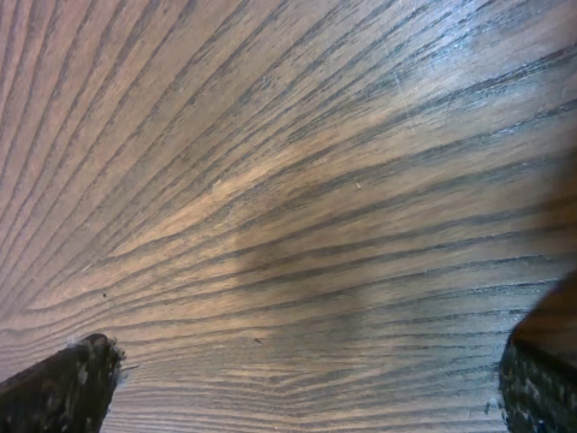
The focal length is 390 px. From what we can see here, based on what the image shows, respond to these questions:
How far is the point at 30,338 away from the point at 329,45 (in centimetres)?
32.4

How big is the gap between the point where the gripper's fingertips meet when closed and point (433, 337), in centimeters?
3.4

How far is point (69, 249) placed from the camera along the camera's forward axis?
0.673 ft

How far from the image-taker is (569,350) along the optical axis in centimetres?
8.4

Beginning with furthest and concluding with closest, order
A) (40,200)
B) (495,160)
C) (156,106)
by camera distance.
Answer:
(40,200), (156,106), (495,160)

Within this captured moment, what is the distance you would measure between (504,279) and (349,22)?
0.221ft

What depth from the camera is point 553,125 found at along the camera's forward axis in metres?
0.069

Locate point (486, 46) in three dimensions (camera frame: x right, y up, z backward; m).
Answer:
(0.037, 0.032, -0.071)

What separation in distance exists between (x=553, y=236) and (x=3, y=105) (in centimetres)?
21.6

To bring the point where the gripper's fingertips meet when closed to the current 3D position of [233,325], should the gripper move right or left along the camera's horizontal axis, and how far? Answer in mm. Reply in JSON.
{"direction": "left", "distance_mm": 27}

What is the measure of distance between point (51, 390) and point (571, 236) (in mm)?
104

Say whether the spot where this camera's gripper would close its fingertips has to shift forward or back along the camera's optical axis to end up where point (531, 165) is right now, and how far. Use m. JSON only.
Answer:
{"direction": "back", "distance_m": 0.021}

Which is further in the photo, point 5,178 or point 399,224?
point 5,178

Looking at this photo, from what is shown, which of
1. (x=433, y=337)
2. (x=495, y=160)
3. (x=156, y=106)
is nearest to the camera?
(x=495, y=160)

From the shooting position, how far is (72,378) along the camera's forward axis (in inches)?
3.08

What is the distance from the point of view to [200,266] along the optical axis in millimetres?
149

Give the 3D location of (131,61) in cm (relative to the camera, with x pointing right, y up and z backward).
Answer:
(-4.9, 4.8, -12.5)

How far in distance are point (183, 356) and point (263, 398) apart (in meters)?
0.046

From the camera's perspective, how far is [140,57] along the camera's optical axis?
0.122m

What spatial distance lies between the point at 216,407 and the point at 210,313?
6.1 centimetres

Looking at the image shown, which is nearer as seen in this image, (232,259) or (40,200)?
(232,259)

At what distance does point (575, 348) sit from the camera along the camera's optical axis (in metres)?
0.083

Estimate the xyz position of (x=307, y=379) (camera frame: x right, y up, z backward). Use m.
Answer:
(0.007, -0.059, -0.142)

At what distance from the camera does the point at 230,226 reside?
0.428 ft

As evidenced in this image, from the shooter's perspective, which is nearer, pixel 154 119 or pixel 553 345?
pixel 553 345

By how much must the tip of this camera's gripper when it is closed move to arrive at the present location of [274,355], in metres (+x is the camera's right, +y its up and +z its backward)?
(-0.011, -0.017, -0.051)

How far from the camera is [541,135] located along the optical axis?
0.233 ft
